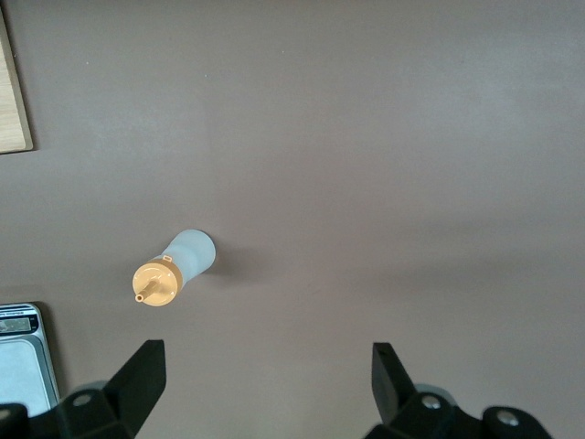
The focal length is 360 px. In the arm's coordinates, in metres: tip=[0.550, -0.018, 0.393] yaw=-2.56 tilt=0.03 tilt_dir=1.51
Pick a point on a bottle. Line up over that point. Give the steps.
Bottle: at (159, 281)
Spot straight below the gripper: (289, 224)
Error right in the image ≈ -0.147 m
Error up in the image ≈ -0.041 m
Image right, in the arm's axes = (cos(yaw), sin(yaw)) = (cos(-2.56), sin(-2.56)) = (-0.836, -0.549)
Image up, in the arm's axes = (-sin(yaw), cos(yaw)) = (0.549, -0.836)
Move = error right × image right + error up × image up = -0.147 × (-0.836, -0.549) + (-0.041) × (0.549, -0.836) = (0.100, 0.115) m
New position = tip + move = (0.550, -0.018) + (0.100, 0.115) = (0.650, 0.097) m
Distance to move = √(0.100² + 0.115²) = 0.152 m
Already lined up (within 0.02 m)? 0.152 ≥ 0.02, so no
